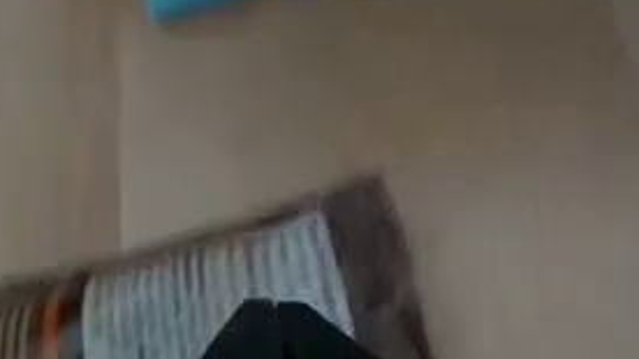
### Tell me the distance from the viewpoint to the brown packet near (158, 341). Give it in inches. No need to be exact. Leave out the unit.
7

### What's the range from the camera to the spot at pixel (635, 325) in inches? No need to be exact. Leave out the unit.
6

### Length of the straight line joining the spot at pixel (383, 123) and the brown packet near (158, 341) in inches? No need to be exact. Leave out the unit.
3

